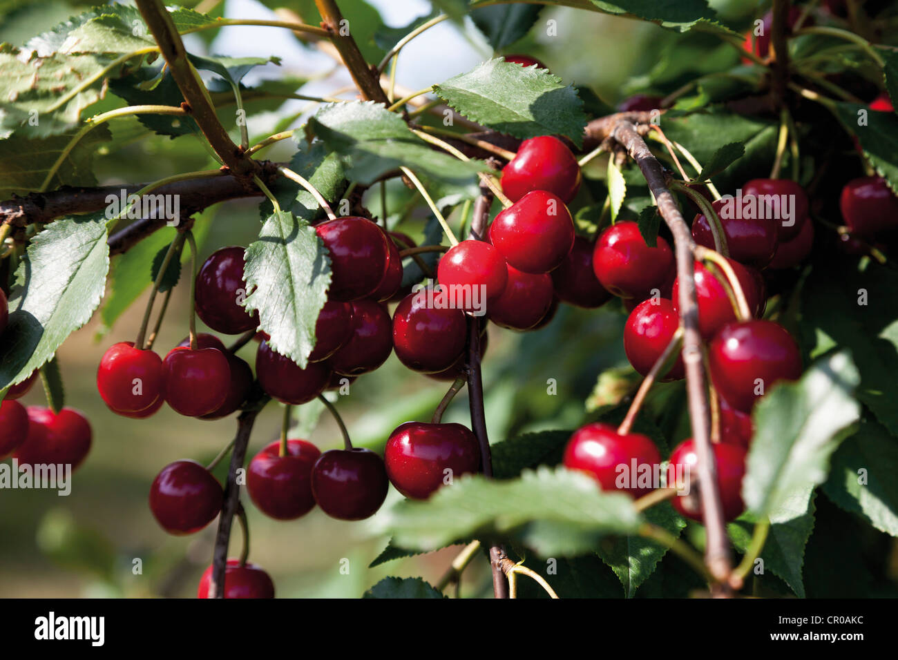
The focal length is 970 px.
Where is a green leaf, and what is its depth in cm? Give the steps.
Position in the image: (798, 438)
Edge pixels: (758, 516), (843, 351)
Apparent span = √((843 - 758)² + (516 - 351)²) = 186 px
True span ≈ 3.3 cm
Distance from the camera = focal length × true span / apparent span = 970 × 3.3 / 186 = 17.2 cm
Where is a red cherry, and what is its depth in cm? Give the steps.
Position in the image: (430, 456)
Edge pixels: (386, 468), (479, 444)
Apparent span = √((479 - 386)² + (468 - 444)²) = 96 px
True span ≈ 2.5 cm
Distance from the camera = focal length × true span / apparent span = 970 × 2.5 / 96 = 25.3 cm
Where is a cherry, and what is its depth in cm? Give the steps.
Position in the image: (613, 457)
Edge pixels: (568, 442), (655, 472)
Apparent span = √((655 - 568)² + (472 - 442)²) = 92 px
True span ≈ 1.8 cm
Distance from the camera = focal length × true span / apparent span = 970 × 1.8 / 92 = 19.0 cm
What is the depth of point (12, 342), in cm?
26.0
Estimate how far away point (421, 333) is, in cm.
25.7
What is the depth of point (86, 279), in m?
0.256
